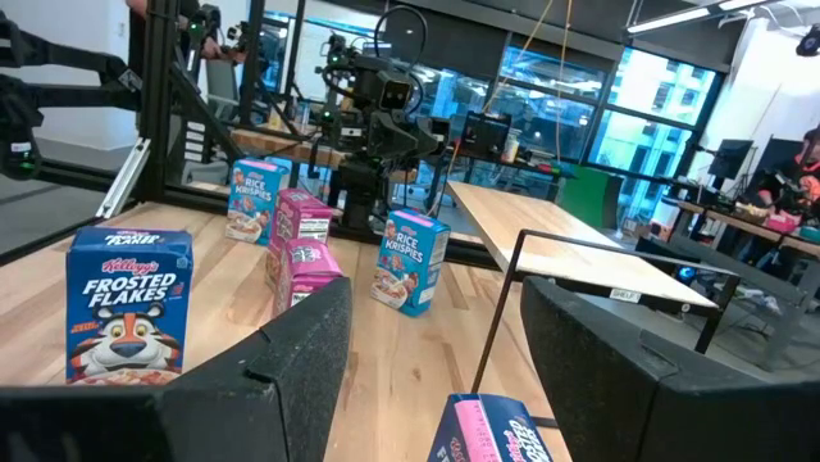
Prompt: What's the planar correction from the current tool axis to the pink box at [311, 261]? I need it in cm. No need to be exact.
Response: left 9, then down 9

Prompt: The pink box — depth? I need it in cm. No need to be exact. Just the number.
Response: 34

